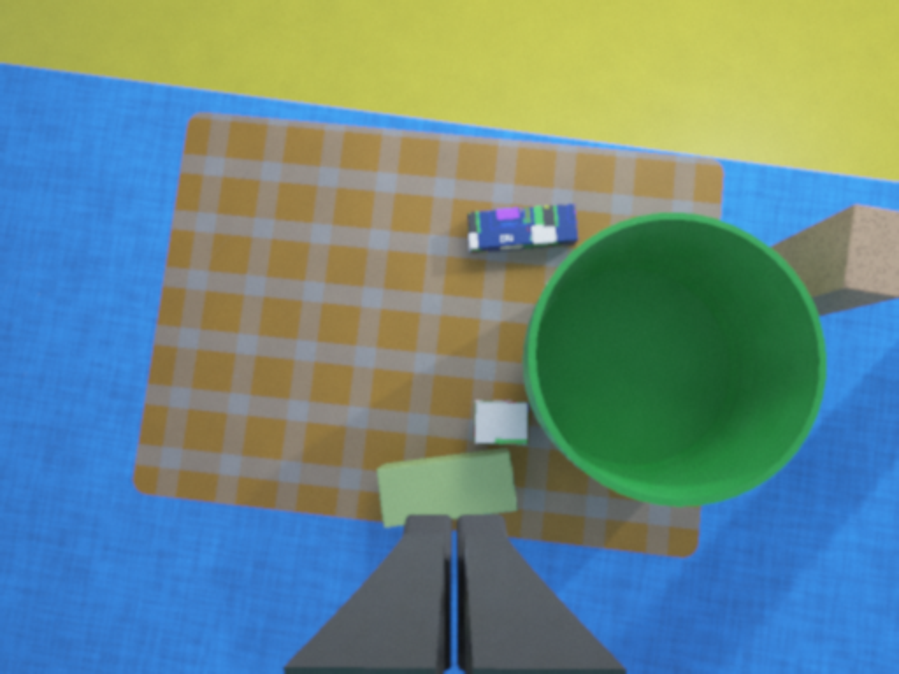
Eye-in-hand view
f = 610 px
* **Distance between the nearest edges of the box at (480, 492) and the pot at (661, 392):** 28 mm
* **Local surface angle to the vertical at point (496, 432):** 89°
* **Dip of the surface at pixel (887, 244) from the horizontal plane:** 0°
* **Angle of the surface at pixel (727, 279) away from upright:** 4°
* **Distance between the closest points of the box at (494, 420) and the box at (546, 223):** 111 mm
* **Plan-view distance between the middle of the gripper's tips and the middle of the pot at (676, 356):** 131 mm
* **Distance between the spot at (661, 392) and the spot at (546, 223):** 148 mm
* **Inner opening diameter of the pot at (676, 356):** 158 mm
